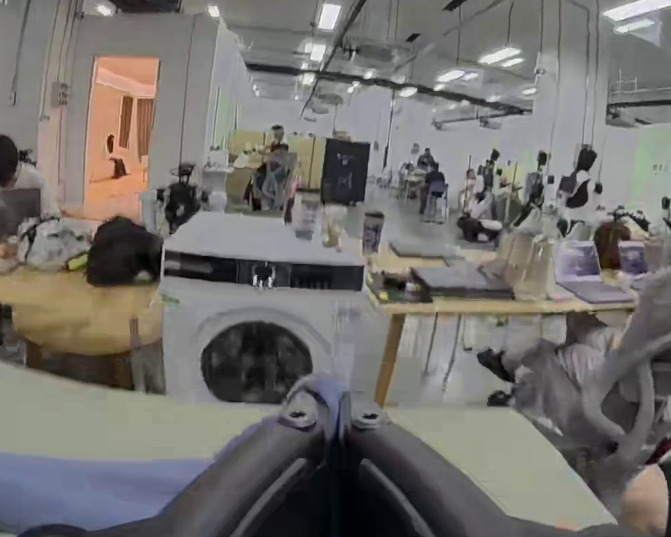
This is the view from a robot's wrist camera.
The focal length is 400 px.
**Question:** Quick check: how far is point column 513, row 15 from point column 559, row 66 in m?
**Answer:** 1.73 metres.

**Question:** Estimate how far from the lens point column 513, row 15 is. In m, please.
**Answer:** 5.76 metres.

**Question:** Is point column 497, row 155 located more distant from the camera compared to point column 466, row 29? Write 1 for yes and 0 for no.
**Answer:** 0

**Question:** Judge whether point column 559, row 66 lies more than 10 metres away from the camera. Write 1 for yes and 0 for no.
**Answer:** 0

**Question:** How far off is point column 466, row 29 from point column 292, row 308 in m?
**Answer:** 8.36 metres.

**Question:** what depth is point column 593, row 15 at
In m, please.
**Answer:** 4.65 metres.

**Question:** Estimate the true distance between point column 593, row 15 and point column 159, row 166. In m, please.
**Answer:** 7.32 metres.

**Question:** Can you tell me whether point column 292, row 308 or point column 159, row 166 is closer to the camera?
**Answer:** Point column 292, row 308.

